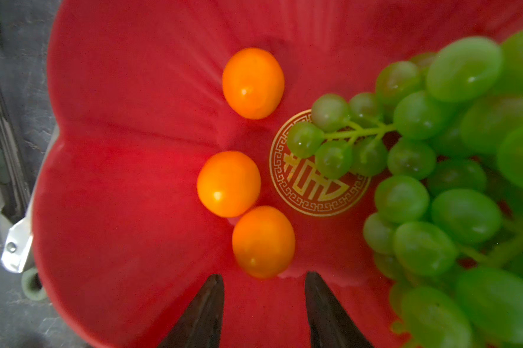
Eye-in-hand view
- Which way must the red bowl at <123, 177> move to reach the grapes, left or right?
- Right
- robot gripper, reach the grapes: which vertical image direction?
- Up
